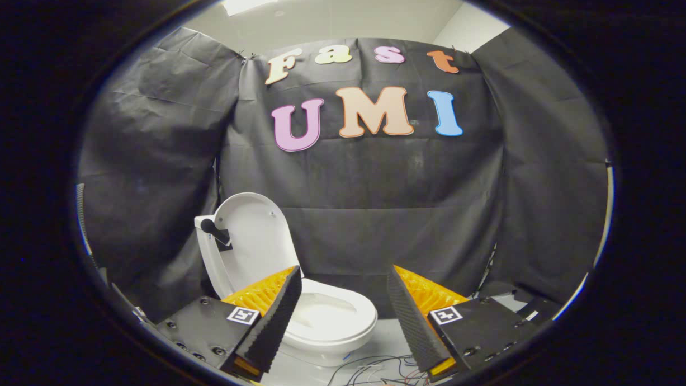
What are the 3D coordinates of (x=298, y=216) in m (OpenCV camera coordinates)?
(-0.214, 0.130, 0.860)

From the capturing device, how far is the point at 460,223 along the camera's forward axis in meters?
0.720

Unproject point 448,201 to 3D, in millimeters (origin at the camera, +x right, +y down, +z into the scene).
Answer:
(479, 39, 738)

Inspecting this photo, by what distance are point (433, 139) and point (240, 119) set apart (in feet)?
3.431

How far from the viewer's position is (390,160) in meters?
0.761

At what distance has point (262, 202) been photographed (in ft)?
2.077

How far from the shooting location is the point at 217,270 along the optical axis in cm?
42.8

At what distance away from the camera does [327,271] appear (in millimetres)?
827

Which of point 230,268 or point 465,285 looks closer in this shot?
point 230,268

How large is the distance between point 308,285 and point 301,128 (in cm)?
79.3

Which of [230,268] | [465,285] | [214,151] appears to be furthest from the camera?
[214,151]

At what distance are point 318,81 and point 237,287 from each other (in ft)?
3.483

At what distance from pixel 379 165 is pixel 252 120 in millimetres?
757

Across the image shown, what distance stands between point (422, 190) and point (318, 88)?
2.469 ft

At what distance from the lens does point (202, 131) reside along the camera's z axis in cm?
68.9

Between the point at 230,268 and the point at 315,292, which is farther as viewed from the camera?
the point at 315,292

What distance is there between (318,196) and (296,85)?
0.686 m

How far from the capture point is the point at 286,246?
2.270 feet

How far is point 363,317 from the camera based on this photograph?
1.228 feet

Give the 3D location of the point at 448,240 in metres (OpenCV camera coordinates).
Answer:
(0.495, 0.255, 0.730)

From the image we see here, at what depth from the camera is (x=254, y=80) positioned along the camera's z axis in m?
0.840

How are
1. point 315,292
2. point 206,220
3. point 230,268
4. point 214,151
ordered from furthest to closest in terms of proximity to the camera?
1. point 214,151
2. point 315,292
3. point 230,268
4. point 206,220

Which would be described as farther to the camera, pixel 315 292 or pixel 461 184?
pixel 461 184
